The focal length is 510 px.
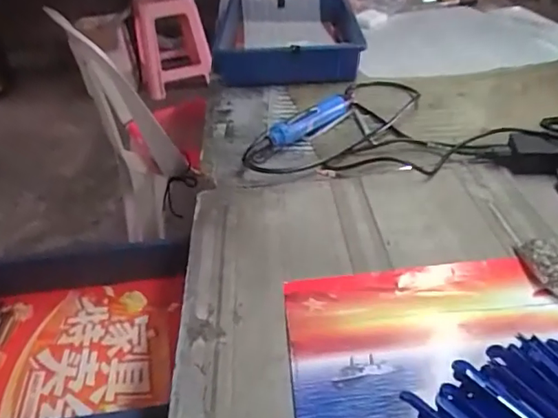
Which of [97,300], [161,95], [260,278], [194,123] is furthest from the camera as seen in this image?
[161,95]

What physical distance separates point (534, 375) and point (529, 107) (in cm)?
60.4

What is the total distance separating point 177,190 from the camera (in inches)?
46.91

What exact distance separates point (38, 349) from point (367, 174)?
495mm

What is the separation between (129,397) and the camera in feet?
2.056

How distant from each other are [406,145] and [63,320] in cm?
55.0

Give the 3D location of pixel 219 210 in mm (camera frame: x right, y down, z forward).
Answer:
(-72, 2, 635)

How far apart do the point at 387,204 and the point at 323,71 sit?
452mm

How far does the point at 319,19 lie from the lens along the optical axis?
1.218 meters

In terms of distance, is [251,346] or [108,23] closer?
[251,346]

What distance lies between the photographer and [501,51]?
1.101 m

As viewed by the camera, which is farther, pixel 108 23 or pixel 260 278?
pixel 108 23

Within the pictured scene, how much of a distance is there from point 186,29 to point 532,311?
225.7cm

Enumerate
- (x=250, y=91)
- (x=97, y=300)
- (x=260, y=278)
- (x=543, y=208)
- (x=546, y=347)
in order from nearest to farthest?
(x=546, y=347), (x=260, y=278), (x=543, y=208), (x=97, y=300), (x=250, y=91)

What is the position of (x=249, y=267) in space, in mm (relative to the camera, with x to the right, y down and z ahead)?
(-31, 63, 551)

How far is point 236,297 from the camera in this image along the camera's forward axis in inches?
20.12

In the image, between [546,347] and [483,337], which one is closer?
[546,347]

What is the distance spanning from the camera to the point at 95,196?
6.438 feet

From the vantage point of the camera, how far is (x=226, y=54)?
98.1 centimetres

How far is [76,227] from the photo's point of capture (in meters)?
1.830

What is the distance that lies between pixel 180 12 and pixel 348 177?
1927 mm

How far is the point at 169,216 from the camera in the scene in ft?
4.051

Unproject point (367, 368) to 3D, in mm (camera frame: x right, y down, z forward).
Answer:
(74, 134, 429)
